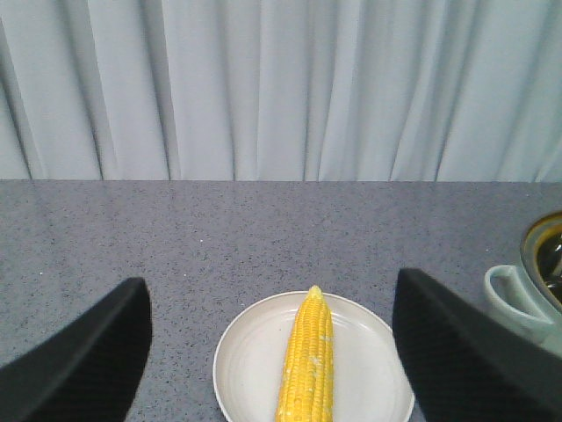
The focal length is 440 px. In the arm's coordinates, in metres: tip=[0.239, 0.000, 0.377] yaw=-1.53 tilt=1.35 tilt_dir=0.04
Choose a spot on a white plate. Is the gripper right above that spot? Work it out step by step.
White plate: at (255, 360)
Spot straight below the gripper: below the image
Gap right in the image: about -0.011 m
Gap up in the image: about 0.200 m
Image right, in the arm's axes = (cos(yaw), sin(yaw)) = (cos(-1.53), sin(-1.53)) = (0.041, -0.999)
Image up, in the arm's axes = (-sin(yaw), cos(yaw)) = (0.999, 0.041)
Move = gap right * image right + gap up * image up = -0.011 * (0.041, -0.999) + 0.200 * (0.999, 0.041) = (0.199, 0.019) m
Target = tip + move = (0.239, 0.000) + (0.199, 0.019) = (0.438, 0.019) m
Length of the move = sqrt(0.199^2 + 0.019^2) = 0.200 m
Lined up (within 0.02 m)? 0.200 >= 0.02, so no
